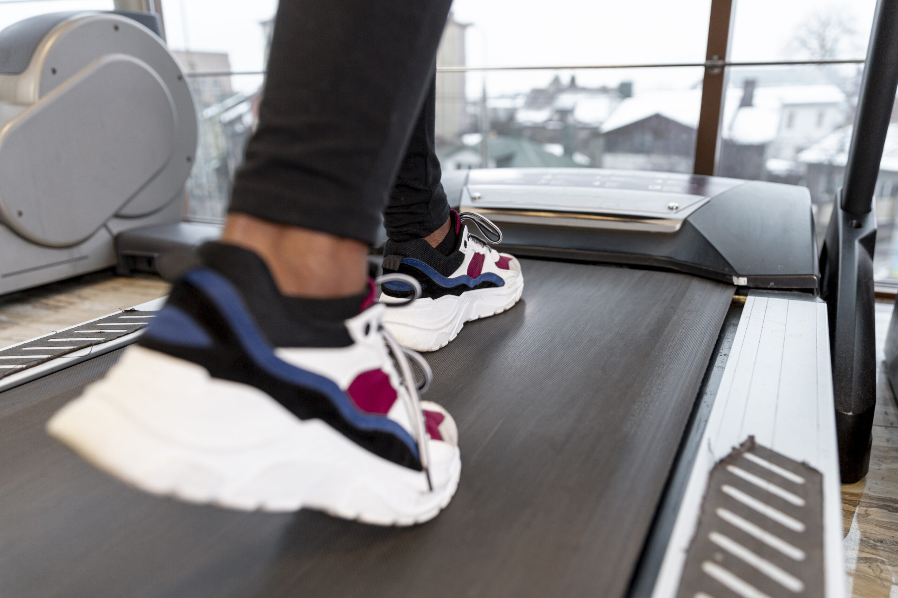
How far into the scene is the white rubber sole at <241, 447>, counting from the camera? Tell me briefly.
Answer:
It's about 17.5 in away.
Compute the depth of the white sneaker at <266, 416> in camera coordinates. Tell me briefly.
Answer:
About 18.1 in from the camera.
In terms of distance to the camera, which is greater: the treadmill motor cover at <655, 222> or the surface at <396, 236>? Tell me briefly.
Answer:
The treadmill motor cover at <655, 222> is more distant.
For this image, determine the depth of the surface at <0, 250>. Tell me briefly.
Answer:
57.4 in, roughly.
Please tell me the depth of the surface at <817, 454> as seen from the camera. Tell me briefly.
Answer:
It's roughly 25.1 in from the lens.
At what distance from the camera does the surface at <376, 446> appear? Tell me briefly.
Answer:
That's 20.7 in.
